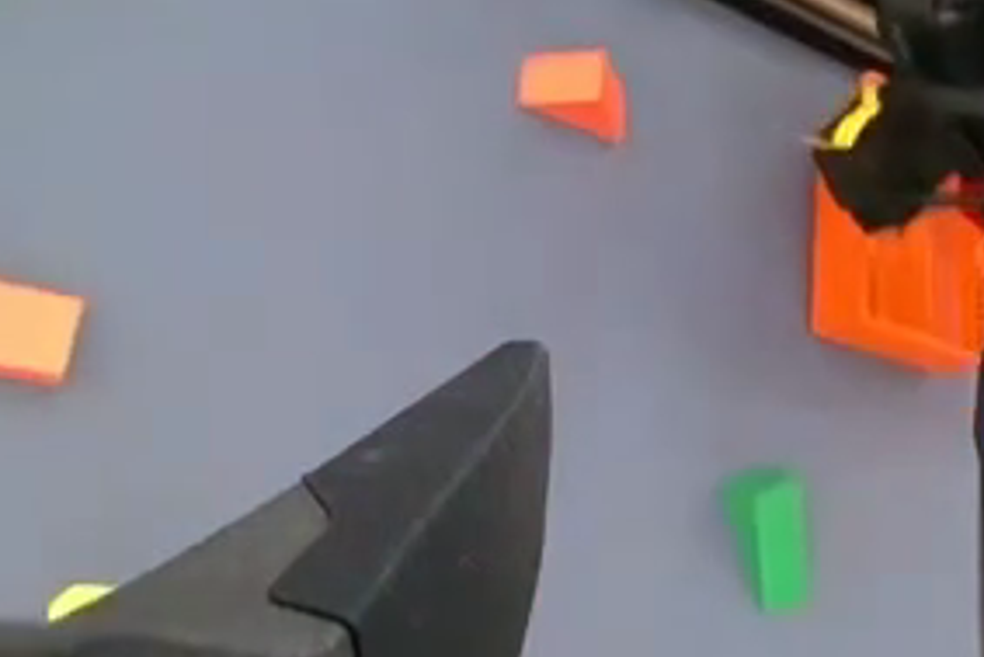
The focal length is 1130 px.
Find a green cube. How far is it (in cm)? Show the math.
Location: (766, 495)
Endpoints: (762, 471), (775, 610)
Size in pixels = sqrt((775 - 762)^2 + (610 - 471)^2) = 140 px
Actual size ≈ 6.4 cm
Depth = focal length * actual size / size in pixels = 1130 * 6.4 / 140 = 51.7 cm
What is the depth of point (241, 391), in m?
0.440
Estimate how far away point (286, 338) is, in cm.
45.8
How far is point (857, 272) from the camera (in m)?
0.592
